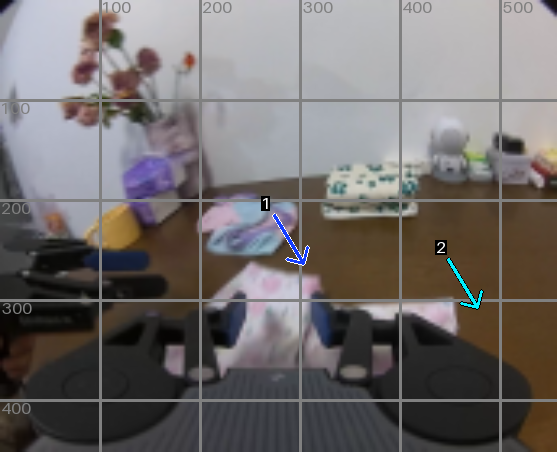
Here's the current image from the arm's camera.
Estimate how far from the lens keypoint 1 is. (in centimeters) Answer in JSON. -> {"value_cm": 34.2}
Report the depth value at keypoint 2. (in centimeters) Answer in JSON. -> {"value_cm": 20.3}
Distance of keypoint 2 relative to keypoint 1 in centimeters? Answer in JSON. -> {"value_cm": 22.4}
